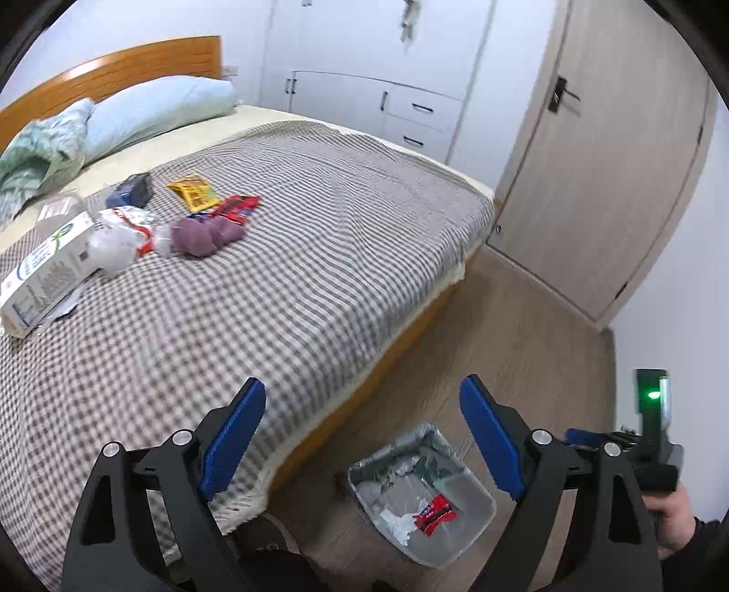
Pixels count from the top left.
the blue packet at pixel column 132, row 190 depth from viewpoint (centimetres): 37
the spot at pixel column 517, row 239 depth from viewpoint (centimetres): 126
the lined trash bin at pixel column 460, row 527 camera distance (centimetres): 43
the yellow packet at pixel column 194, row 191 distance from viewpoint (centimetres): 44
further back: the red wrapper at pixel column 435, row 513 or the spot at pixel column 288, row 107: spot at pixel column 288, row 107
the spot at pixel column 266, row 317 distance from viewpoint (centimetres): 29
the spot at pixel column 335, row 515 z-depth (centimetres): 49
the spot at pixel column 321, row 172 depth from viewpoint (centimetres): 60
